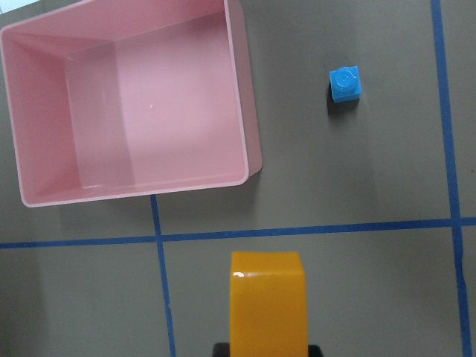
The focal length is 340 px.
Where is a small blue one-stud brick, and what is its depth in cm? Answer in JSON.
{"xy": [346, 88], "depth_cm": 37.3}
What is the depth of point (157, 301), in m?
0.528
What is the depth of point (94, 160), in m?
0.544
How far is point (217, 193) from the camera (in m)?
0.485
